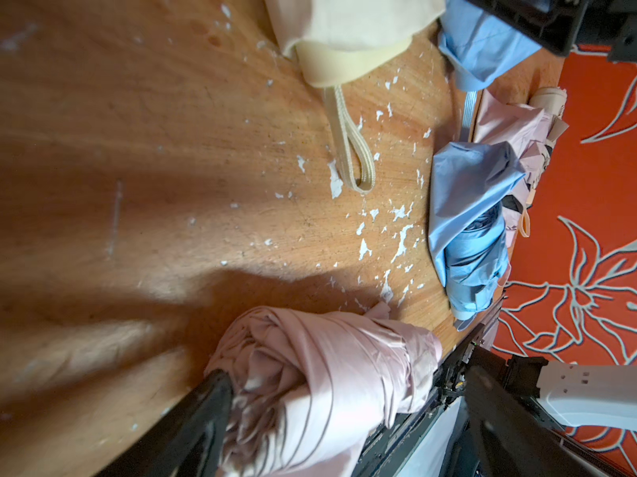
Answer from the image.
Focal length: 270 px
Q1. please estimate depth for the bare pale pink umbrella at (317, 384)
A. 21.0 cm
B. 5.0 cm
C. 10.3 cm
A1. C

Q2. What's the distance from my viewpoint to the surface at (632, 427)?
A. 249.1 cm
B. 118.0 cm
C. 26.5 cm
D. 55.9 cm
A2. C

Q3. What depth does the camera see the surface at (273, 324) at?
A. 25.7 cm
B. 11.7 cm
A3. B

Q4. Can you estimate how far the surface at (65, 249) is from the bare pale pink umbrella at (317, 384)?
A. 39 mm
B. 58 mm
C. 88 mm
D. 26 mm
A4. C

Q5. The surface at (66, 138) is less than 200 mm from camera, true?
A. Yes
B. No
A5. A

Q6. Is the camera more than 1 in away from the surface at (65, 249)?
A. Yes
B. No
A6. A

